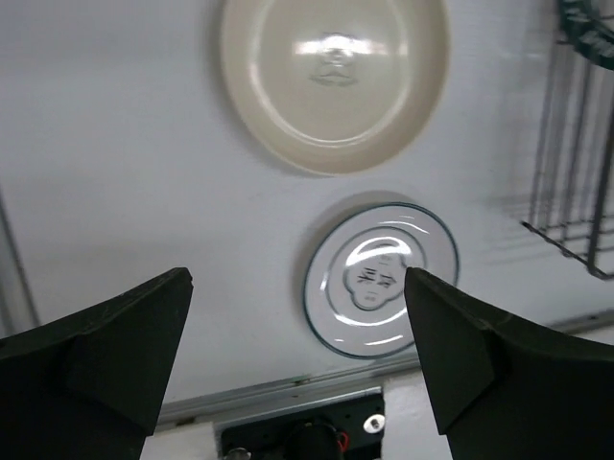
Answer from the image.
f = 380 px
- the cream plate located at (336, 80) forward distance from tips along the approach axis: 0.22 m
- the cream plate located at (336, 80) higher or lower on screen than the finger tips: higher
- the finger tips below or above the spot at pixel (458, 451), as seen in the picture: above
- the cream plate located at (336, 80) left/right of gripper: right
